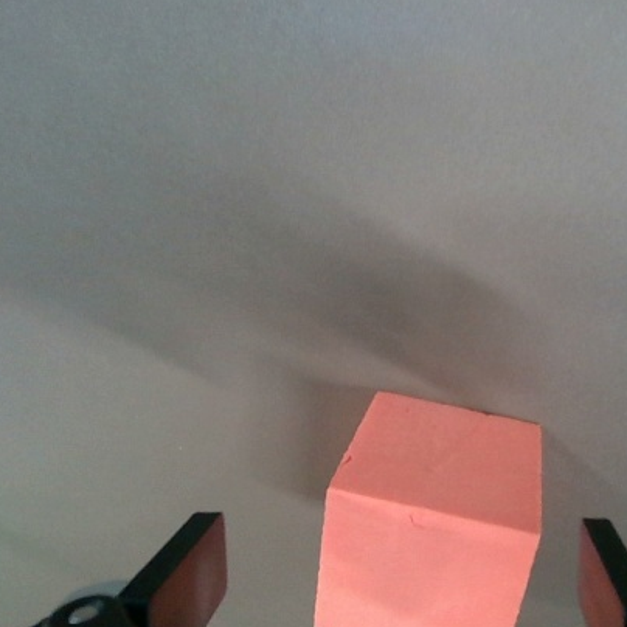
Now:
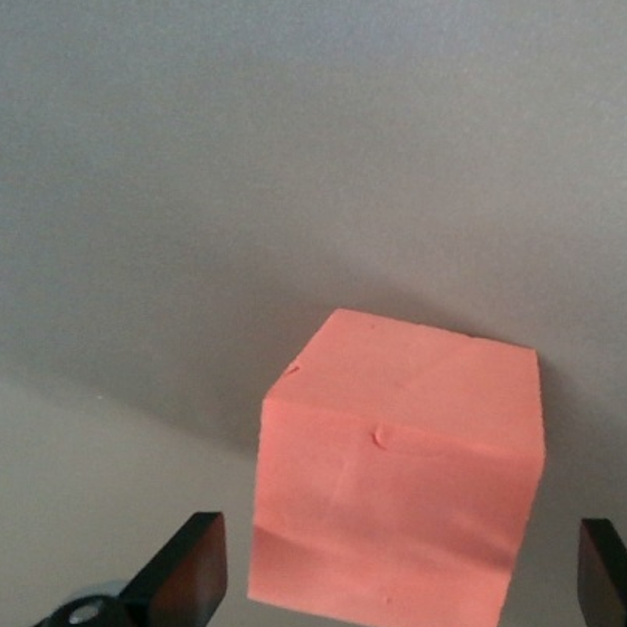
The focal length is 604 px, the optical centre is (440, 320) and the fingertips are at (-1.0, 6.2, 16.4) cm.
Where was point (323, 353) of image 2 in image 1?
[369, 441]
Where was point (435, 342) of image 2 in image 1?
[457, 423]
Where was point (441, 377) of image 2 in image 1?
[462, 462]
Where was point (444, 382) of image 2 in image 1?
[464, 467]
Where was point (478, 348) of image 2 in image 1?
[492, 427]
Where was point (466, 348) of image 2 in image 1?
[482, 427]
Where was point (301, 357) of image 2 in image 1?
[352, 447]
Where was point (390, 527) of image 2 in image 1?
[423, 583]
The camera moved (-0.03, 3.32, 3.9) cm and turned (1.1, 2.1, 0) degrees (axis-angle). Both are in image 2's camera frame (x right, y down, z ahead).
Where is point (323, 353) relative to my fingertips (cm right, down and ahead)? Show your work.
Same point in image 1: (369, 441)
Lens distortion: small
With the camera's turn undone = (369, 441) rotated by (-1.1, -2.1, 0) degrees = (346, 454)
Parallax in y = 454 - 353 = 101 px
Pixels from centre = 454 - 320 = 134 px
Depth = (focal length · move down - pixels from centre · move ahead) / parallax = (604 · 3.32 - 134 · 3.9) / 101 = (2005.28 - 522.6) / 101 = 1482.68 / 101 = 14.7 cm
Right of the camera = (x - centre x) · depth / focal length = (323 - 440) · 14.7 / 604 = -2.8 cm
Down from the camera = (y - centre y) · depth / focal length = (353 - 320) · 14.7 / 604 = 0.8 cm
From the fingertips = (right, down, depth) - fingertips = (-2.8, 0.8, 14.7) - (-1.0, 6.2, 16.4) = (-1.8, -5.4, -1.7) cm
Is that point where the fingertips would close? no
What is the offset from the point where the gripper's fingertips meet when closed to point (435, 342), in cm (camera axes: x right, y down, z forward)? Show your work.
Same point in image 1: (457, 423)
Lens distortion: small
With the camera's turn undone = (457, 423) rotated by (-1.1, -2.1, 0) degrees = (435, 435)
Parallax in y = 435 - 342 = 93 px
Pixels from centre = 435 - 320 = 115 px
Depth = (focal length · move down - pixels from centre · move ahead) / parallax = (604 · 3.32 - 115 · 3.9) / 93 = (2005.28 - 448.5) / 93 = 1556.78 / 93 = 16.7 cm
Right of the camera = (x - centre x) · depth / focal length = (435 - 440) · 16.7 / 604 = -0.1 cm
Down from the camera = (y - centre y) · depth / focal length = (342 - 320) · 16.7 / 604 = 0.6 cm
From the fingertips = (right, down, depth) - fingertips = (-0.1, 0.6, 16.7) - (-1.0, 6.2, 16.4) = (0.9, -5.6, 0.3) cm
Is that point where the fingertips would close? no
